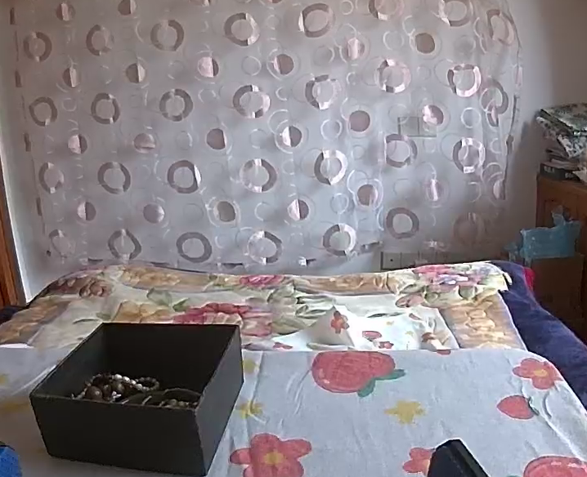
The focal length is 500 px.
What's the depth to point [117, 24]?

2.00 metres

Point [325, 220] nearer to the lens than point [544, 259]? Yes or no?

no

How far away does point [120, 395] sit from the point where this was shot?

0.36 metres

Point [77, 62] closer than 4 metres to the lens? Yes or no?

yes

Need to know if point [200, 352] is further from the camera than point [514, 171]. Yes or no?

no

